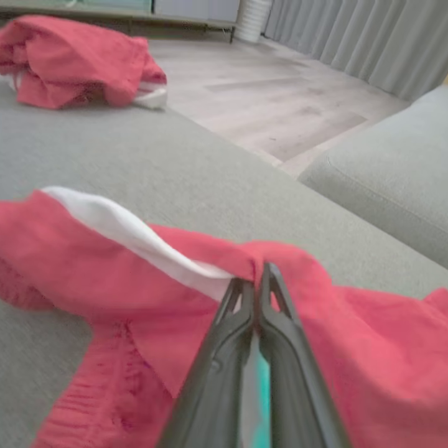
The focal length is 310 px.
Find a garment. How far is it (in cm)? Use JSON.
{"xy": [70, 61], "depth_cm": 31.3}
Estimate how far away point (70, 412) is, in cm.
10.3
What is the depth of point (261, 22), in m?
2.97
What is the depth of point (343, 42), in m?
3.22
